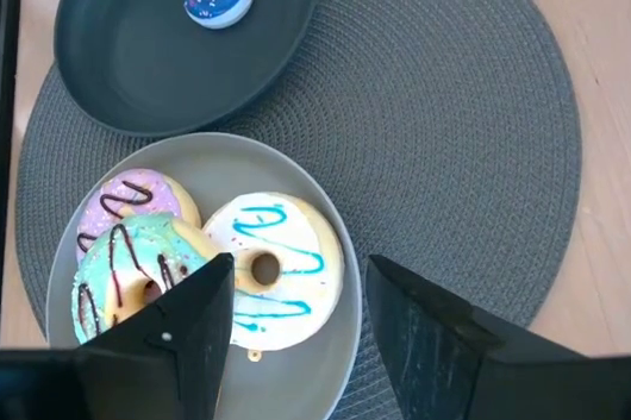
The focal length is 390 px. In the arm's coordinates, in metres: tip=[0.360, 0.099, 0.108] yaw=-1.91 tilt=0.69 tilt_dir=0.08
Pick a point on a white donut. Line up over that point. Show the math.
White donut: at (270, 274)
Going straight down, the gripper lands at: (343, 295)
Error right in the image ≈ -0.038 m
Error up in the image ≈ 0.012 m
Image right, in the arm's axes = (cos(yaw), sin(yaw)) = (cos(-1.91), sin(-1.91)) = (-0.333, -0.943)
Image up, in the arm's axes = (-sin(yaw), cos(yaw)) = (0.943, -0.333)
Move = error right × image right + error up × image up = -0.038 × (-0.333, -0.943) + 0.012 × (0.943, -0.333) = (0.024, 0.032) m
Goal = tip + move = (0.360, 0.099) + (0.024, 0.032) = (0.384, 0.131) m
Distance to move = √(0.024² + 0.032²) = 0.040 m
Lined up before the move (within 0.02 m)? 0.040 ≥ 0.02, so no
